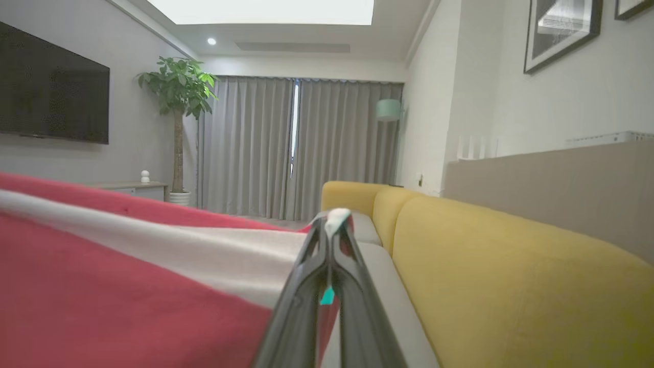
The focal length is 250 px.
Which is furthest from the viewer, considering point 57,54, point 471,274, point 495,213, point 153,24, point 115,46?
point 153,24

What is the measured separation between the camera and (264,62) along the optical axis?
3417mm

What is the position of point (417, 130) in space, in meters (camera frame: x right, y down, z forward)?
(0.868, -0.716, 2.431)

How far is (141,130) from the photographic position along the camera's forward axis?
270.7 cm

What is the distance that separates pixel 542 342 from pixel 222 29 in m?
3.754

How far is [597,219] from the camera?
0.581 m

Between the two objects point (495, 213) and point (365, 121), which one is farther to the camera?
point (365, 121)

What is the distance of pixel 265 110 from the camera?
354.5 cm

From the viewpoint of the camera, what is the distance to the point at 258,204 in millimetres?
3687

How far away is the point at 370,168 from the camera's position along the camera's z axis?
3.487 m

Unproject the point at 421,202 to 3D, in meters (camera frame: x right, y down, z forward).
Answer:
(0.453, -0.009, 1.208)

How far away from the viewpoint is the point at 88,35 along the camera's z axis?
2055 millimetres

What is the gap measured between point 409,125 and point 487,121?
50.59 inches

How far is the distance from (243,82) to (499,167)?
11.521 ft

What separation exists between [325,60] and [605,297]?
3.640 m

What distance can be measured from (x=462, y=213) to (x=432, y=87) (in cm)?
162.8

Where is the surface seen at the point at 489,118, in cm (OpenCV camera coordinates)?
(101.6, -54.2, 156.1)

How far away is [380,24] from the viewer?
8.437ft

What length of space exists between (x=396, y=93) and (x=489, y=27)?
1.912 meters

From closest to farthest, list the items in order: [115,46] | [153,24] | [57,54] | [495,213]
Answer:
[495,213]
[57,54]
[115,46]
[153,24]

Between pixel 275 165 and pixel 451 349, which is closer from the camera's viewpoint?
pixel 451 349

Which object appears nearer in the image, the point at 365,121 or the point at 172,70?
the point at 172,70

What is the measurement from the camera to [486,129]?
156.9cm
